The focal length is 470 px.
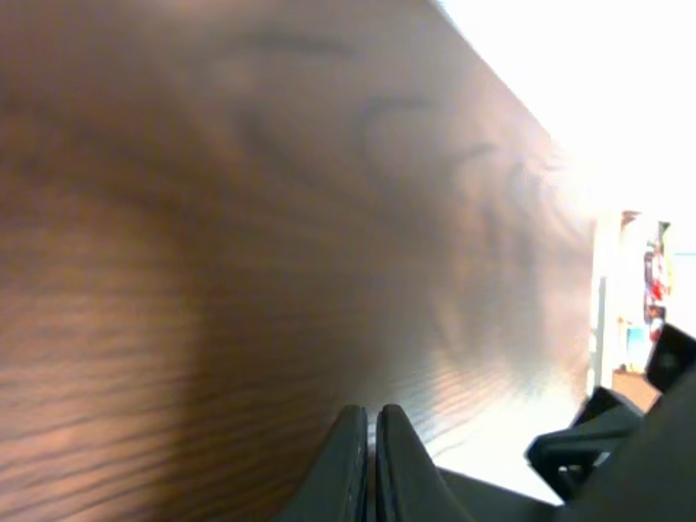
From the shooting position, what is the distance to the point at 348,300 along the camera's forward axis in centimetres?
23.0

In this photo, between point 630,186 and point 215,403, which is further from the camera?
point 630,186

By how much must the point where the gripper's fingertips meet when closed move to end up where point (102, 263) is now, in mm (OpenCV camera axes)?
(-71, -33, 38)

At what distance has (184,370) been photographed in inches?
6.18

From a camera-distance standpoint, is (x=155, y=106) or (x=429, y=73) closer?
(x=155, y=106)

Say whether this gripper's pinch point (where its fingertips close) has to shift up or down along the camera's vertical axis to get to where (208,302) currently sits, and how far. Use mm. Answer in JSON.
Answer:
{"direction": "up", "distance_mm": 20}

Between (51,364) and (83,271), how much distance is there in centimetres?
2.5

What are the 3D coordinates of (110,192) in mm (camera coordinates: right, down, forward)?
(-66, -19, 134)

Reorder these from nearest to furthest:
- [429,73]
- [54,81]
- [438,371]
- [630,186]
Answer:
[54,81] < [429,73] < [438,371] < [630,186]

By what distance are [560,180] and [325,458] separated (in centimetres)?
61.5

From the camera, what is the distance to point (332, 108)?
213 millimetres

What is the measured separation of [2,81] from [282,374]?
0.13 meters

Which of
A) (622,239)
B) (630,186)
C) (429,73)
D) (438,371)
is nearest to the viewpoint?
(429,73)

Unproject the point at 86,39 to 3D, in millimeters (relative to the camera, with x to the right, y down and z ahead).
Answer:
(-69, -58, 127)

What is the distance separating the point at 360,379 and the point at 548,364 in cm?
45.3

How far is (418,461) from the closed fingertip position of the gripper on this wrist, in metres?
0.03

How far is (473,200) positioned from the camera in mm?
356

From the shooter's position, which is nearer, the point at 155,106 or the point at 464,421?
the point at 155,106

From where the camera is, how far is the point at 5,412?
11.6 cm

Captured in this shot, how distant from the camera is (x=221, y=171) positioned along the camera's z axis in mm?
164

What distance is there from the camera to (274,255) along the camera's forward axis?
0.615 feet

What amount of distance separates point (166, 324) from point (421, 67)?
0.21 meters

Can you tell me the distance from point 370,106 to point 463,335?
193 millimetres

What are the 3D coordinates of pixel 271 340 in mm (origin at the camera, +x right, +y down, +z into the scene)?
(-30, 31, 189)

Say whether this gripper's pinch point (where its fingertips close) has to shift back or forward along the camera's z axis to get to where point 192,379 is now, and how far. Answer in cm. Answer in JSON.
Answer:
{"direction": "forward", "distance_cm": 6.4}

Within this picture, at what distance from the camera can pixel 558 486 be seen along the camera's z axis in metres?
0.24

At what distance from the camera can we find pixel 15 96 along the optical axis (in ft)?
0.38
